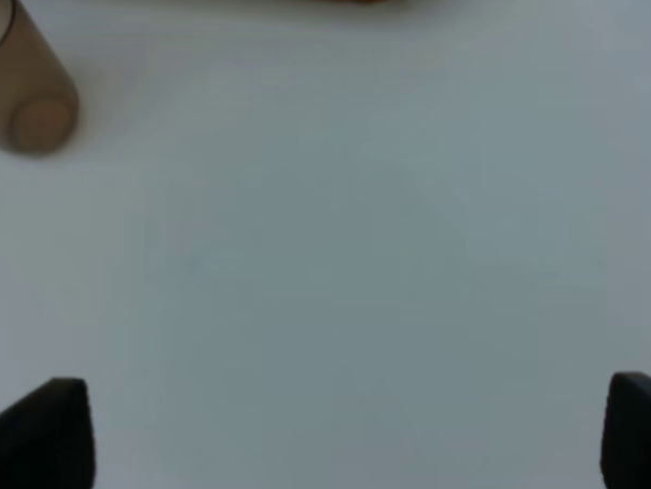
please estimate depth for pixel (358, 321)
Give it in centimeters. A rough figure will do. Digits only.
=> 38
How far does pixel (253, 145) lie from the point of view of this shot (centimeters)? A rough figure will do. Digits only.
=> 42
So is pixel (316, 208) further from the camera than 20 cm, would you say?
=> yes
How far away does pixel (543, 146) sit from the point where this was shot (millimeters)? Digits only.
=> 410
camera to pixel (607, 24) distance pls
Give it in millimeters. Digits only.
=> 435
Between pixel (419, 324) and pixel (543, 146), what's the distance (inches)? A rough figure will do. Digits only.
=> 5
